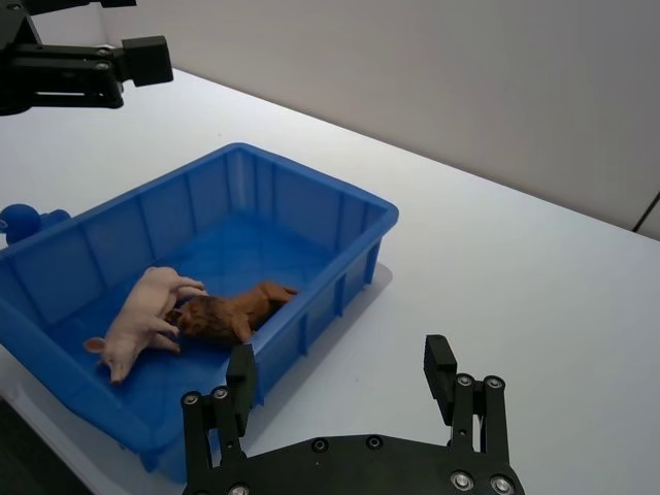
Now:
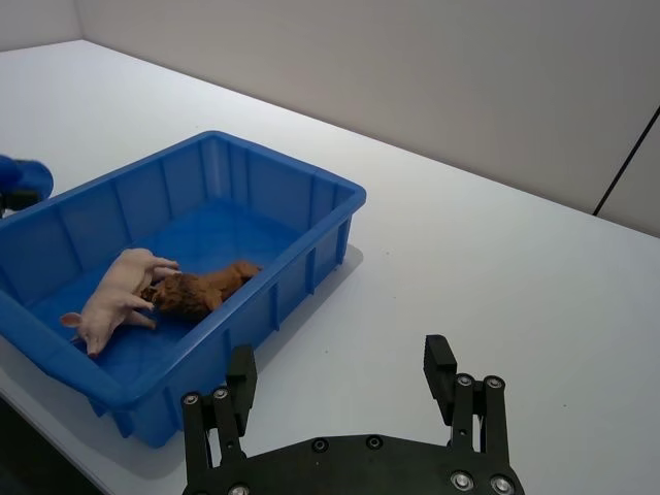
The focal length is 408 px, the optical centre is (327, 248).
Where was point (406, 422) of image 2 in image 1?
hidden
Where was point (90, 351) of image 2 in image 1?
[114, 378]
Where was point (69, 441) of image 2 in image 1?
[92, 474]
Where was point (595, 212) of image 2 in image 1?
[635, 229]
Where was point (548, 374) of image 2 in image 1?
[593, 410]
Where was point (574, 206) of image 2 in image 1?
[611, 221]
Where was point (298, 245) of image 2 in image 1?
[330, 270]
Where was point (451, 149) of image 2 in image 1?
[481, 159]
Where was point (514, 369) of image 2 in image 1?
[556, 403]
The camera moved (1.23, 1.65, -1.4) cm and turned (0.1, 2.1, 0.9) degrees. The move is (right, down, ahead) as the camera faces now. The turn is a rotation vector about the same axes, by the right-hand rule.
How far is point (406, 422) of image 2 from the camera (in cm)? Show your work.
Match in image 1: hidden, so can't triangulate
Depth by eye ~ 26.6 cm
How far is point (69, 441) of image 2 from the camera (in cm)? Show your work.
Match in image 1: (92, 474)
Lens distortion: small
Corrected for the turn = (92, 474) rotated by (-0.1, -2.1, -0.9) degrees = (75, 484)
Parallax in y = 484 - 441 = 43 px
Pixels from centre = 484 - 248 = 236 px
Depth = (focal length * move down - pixels from centre * move ahead) / parallax = (408 * 1.65 - 236 * (-1.4)) / 43 = (673.2 - (-330.4)) / 43 = 1003.6 / 43 = 23.3 cm
